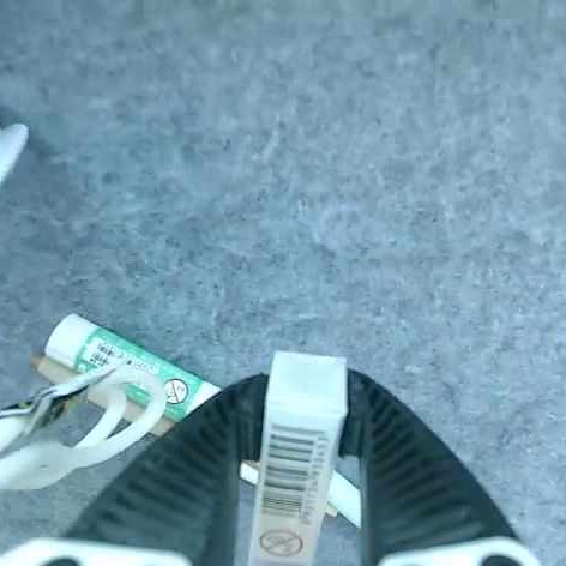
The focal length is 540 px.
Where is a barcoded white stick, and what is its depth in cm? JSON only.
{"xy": [294, 467], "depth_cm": 12.0}
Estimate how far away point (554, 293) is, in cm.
20.7
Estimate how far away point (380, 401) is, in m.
0.12
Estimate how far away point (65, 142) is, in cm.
20.5
